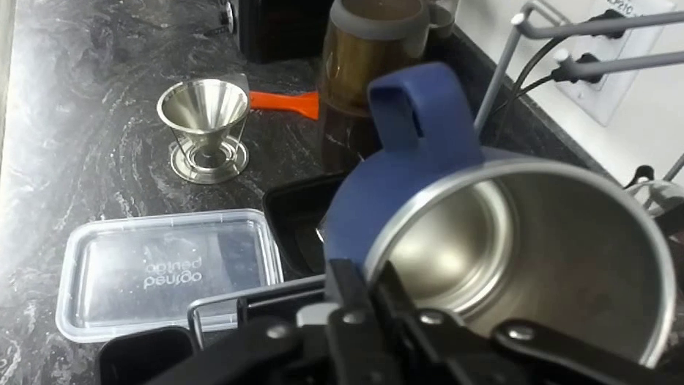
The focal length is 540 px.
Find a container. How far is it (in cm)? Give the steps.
Location: (169, 279)
Opposite edges: (58, 288), (277, 252)
Size in pixels = √((277 - 58)² + (288 - 252)²) = 222 px
Real size ≈ 22.2 cm
Distance from the camera = focal length · real size / size in pixels = 540 · 22.2 / 222 = 54.0 cm
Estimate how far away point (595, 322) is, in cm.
18.0
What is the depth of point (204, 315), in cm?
34.7
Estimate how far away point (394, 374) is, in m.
0.10
